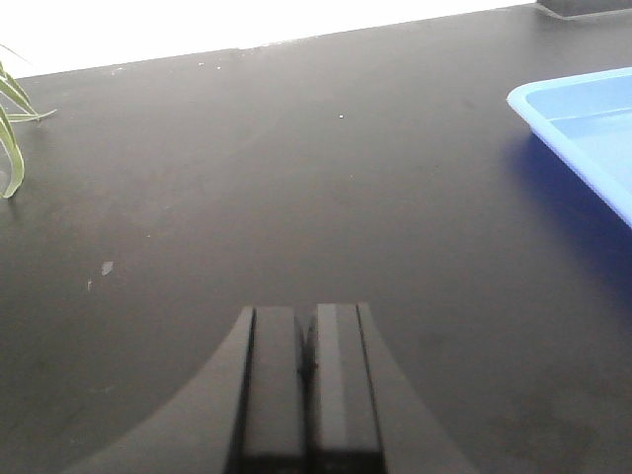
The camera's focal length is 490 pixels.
**From this vantage point, how far off is the spot at pixel <381, 86>? No need to be exact.**
The camera is 553 millimeters from the spot at pixel <381, 86>.

**Depth of the spot at pixel <555, 363> from the viewer? No need to be exact.**
240 millimeters from the camera.

**whether the spot at pixel <248, 30> is farther from the viewer than the spot at pixel <42, 327>
Yes or no?**
Yes.

**What's the camera-distance offset of the spot at pixel <195, 84> beyond the spot at pixel <289, 419>? No need to be exact.**
560 millimeters behind.

